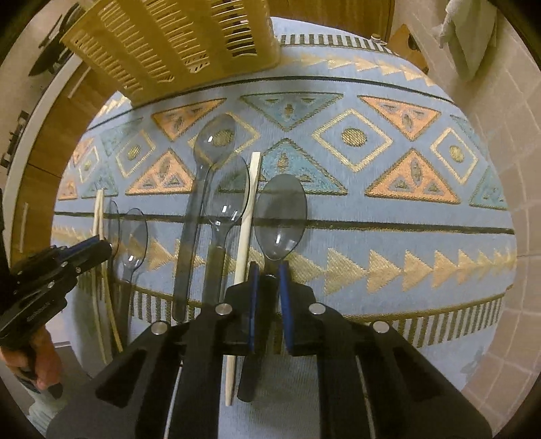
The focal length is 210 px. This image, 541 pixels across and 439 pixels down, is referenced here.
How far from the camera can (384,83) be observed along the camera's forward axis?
0.142 meters

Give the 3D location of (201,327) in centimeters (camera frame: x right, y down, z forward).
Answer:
(-2.6, 4.0, 6.8)

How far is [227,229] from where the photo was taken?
14.1 centimetres

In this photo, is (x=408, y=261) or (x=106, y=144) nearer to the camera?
(x=408, y=261)

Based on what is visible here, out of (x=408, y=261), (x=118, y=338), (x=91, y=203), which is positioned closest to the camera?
(x=408, y=261)

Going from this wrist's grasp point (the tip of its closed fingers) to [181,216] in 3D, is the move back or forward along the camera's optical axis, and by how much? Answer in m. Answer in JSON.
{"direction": "forward", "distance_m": 0.020}

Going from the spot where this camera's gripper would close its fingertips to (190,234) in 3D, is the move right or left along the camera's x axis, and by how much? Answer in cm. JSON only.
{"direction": "left", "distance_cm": 6.0}

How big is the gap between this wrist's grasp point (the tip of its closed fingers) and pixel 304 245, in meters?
0.029

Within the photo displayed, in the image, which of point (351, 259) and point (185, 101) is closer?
point (351, 259)

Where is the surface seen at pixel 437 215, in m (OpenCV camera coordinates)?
(0.124, -0.003, 0.118)

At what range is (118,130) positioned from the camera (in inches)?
7.38

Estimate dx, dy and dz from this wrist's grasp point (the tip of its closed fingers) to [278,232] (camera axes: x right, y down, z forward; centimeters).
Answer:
(0.4, -2.8, 0.6)

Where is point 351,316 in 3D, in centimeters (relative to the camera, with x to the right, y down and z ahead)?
(5.3, 6.3, 11.8)

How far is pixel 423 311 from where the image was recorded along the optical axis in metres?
0.108

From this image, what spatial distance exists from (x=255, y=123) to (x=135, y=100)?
0.544 feet

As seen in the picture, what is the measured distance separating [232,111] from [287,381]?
21.7 centimetres

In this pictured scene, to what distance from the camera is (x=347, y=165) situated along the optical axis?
136 mm

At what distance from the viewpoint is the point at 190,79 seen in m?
0.164

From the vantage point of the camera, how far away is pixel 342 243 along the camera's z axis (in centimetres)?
12.8

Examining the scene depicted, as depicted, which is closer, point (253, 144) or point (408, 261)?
point (408, 261)

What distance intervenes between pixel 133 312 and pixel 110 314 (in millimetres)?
36

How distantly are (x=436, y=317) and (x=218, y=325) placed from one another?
0.151 meters

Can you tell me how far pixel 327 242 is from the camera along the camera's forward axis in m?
0.129

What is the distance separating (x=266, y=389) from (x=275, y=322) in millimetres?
58

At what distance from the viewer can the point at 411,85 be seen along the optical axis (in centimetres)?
13.8

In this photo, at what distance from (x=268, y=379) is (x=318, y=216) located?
0.122 metres

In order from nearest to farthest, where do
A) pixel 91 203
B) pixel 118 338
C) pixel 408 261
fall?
pixel 408 261
pixel 118 338
pixel 91 203
